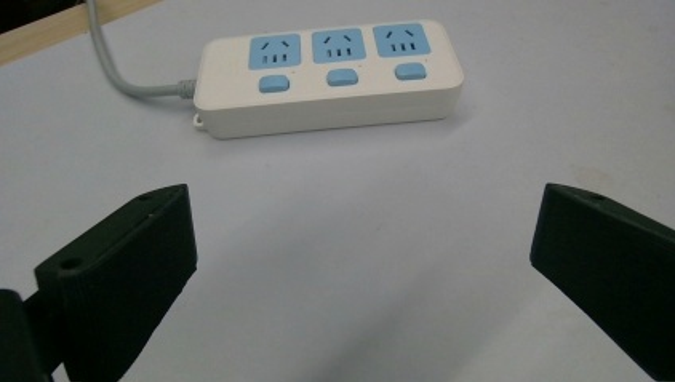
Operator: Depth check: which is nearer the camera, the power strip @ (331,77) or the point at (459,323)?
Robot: The point at (459,323)
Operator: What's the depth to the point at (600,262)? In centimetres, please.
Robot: Approx. 7.5 cm
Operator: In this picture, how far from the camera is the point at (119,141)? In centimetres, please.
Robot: Approx. 23.4 cm
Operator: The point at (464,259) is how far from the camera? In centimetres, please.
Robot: Approx. 18.0 cm
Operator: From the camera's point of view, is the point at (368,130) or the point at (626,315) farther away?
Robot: The point at (368,130)
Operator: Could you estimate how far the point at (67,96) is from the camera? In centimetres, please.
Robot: Approx. 26.0 cm
